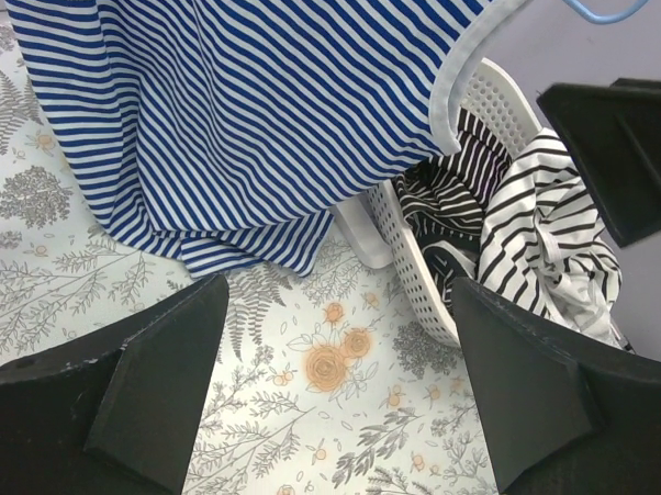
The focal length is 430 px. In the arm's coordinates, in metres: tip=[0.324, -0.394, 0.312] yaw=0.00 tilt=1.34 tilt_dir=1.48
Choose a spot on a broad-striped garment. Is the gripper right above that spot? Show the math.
Broad-striped garment: pixel (152, 49)
Going straight down, the gripper lands at: (231, 381)
Gap right in the image ≈ -0.103 m
Gap up in the image ≈ 0.214 m
Image right, in the arm's axes = (cos(yaw), sin(yaw)) = (cos(0.00), sin(0.00)) = (1.000, 0.000)
Image up, in the arm's axes = (-sin(yaw), cos(yaw)) = (0.000, 1.000)
Move = gap right * image right + gap up * image up = -0.103 * (1.000, 0.000) + 0.214 * (0.000, 1.000) = (-0.103, 0.214) m
Goal = tip + move = (0.324, -0.394) + (-0.103, 0.214) = (0.221, -0.180) m
Length of the move = sqrt((-0.103)^2 + 0.214^2) = 0.237 m
Lined up (within 0.02 m)? 0.237 >= 0.02, so no
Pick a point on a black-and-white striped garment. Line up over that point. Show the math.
Black-and-white striped garment: pixel (547, 261)
Going straight down, the gripper lands at: (231, 381)
Gap right in the image ≈ 0.272 m
Gap up in the image ≈ 0.109 m
Image right, in the arm's axes = (cos(yaw), sin(yaw)) = (cos(0.00), sin(0.00)) = (1.000, 0.000)
Image up, in the arm's axes = (-sin(yaw), cos(yaw)) = (0.000, 1.000)
Move = gap right * image right + gap up * image up = 0.272 * (1.000, 0.000) + 0.109 * (0.000, 1.000) = (0.272, 0.109) m
Goal = tip + move = (0.324, -0.394) + (0.272, 0.109) = (0.596, -0.285) m
Length of the move = sqrt(0.272^2 + 0.109^2) = 0.293 m
Already lined up (within 0.02 m)? 0.293 >= 0.02, so no
